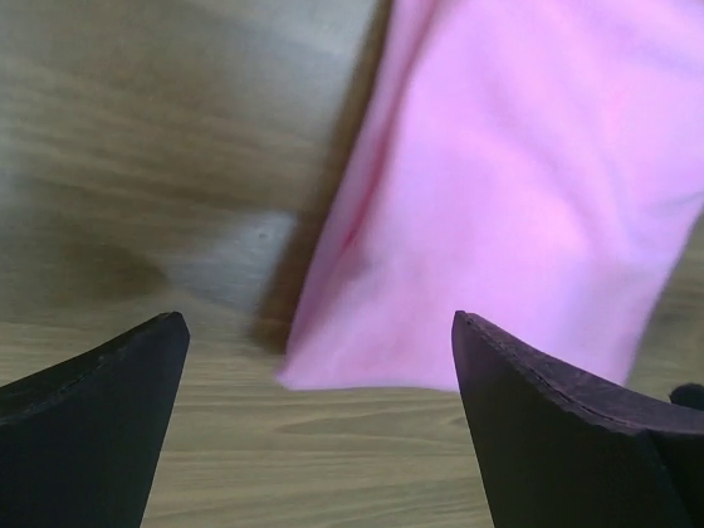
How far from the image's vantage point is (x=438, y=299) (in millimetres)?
206

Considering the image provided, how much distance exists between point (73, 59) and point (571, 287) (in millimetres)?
220

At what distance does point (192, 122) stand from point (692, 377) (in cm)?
37.0

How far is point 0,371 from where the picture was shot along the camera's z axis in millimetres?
146

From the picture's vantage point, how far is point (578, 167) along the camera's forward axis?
0.660 ft

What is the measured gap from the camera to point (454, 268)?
20.1 cm

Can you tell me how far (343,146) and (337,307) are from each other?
61mm

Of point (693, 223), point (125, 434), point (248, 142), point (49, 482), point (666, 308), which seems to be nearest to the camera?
point (49, 482)

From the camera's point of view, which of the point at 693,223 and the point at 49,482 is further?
the point at 693,223

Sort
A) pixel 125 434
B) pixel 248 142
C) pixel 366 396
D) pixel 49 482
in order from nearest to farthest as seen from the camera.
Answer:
pixel 49 482 < pixel 125 434 < pixel 248 142 < pixel 366 396

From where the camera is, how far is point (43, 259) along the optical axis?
13.6 cm

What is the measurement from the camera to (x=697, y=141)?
225mm

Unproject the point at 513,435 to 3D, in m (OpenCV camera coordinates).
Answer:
(0.033, 0.035, 0.102)

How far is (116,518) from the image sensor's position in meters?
0.10

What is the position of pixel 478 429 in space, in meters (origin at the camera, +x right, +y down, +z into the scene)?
(0.033, 0.043, 0.127)

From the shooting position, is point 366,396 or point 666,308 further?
point 666,308

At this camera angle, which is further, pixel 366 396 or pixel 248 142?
pixel 366 396

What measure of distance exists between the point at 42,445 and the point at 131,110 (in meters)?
0.09

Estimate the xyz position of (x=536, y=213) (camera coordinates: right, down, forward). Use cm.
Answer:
(7.6, -2.1, 20.4)

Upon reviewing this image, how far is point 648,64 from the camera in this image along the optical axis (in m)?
0.19

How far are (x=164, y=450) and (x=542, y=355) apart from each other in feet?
0.49

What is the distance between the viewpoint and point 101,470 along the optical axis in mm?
94

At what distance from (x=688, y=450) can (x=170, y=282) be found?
13.9 centimetres
